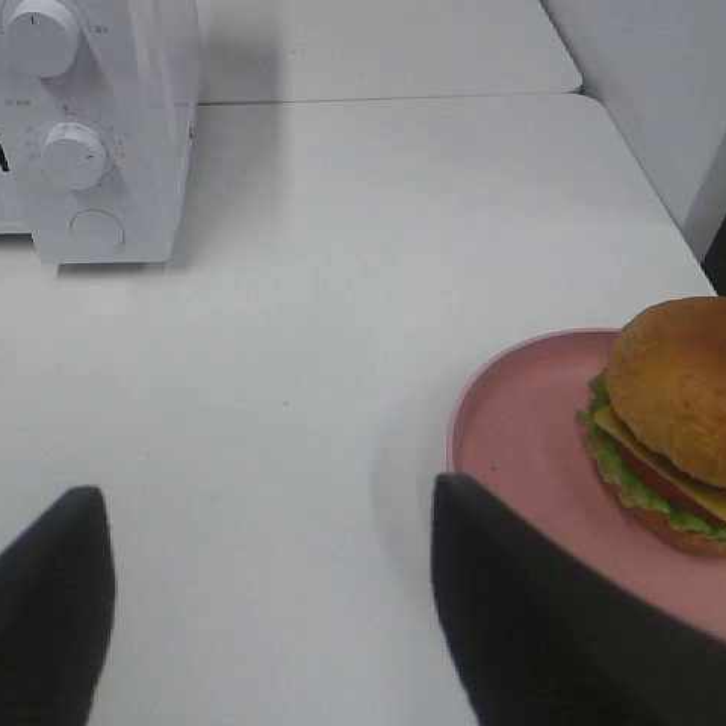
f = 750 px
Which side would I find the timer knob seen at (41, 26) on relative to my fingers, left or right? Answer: left
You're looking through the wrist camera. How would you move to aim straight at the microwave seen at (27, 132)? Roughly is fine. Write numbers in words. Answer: left thirteen centimetres, up two centimetres
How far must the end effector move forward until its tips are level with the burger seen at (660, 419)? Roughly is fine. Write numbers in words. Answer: twenty centimetres
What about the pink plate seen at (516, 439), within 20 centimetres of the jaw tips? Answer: no
